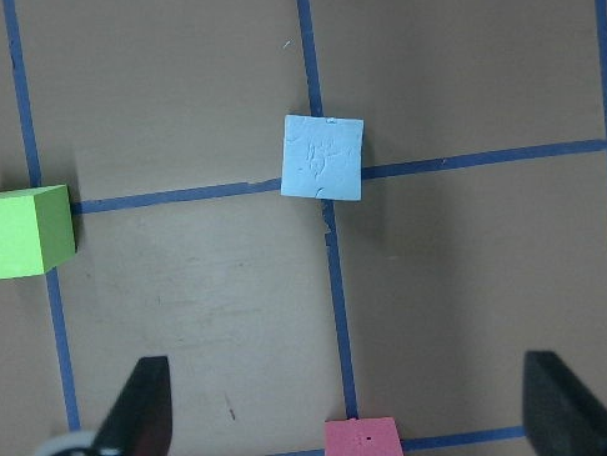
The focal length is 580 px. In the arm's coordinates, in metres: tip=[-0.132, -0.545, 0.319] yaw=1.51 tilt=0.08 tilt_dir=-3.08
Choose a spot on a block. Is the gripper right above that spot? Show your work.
Block: pixel (15, 234)
Where the gripper would land: (320, 214)
Gap right in the image: about -0.227 m
Gap up in the image: about -0.003 m
Image right, in the arm's axes = (cos(yaw), sin(yaw)) = (cos(1.51), sin(1.51)) = (0.061, 0.998)
Image up, in the arm's axes = (-sin(yaw), cos(yaw)) = (-0.998, 0.061)
Move = gap right * image right + gap up * image up = -0.227 * (0.061, 0.998) + (-0.003) * (-0.998, 0.061) = (-0.011, -0.227) m
Goal = tip + move = (-0.132, -0.545) + (-0.011, -0.227) = (-0.143, -0.772) m
Distance to move = sqrt((-0.011)^2 + (-0.227)^2) = 0.227 m
Lined up (within 0.02 m)? 0.227 >= 0.02, so no
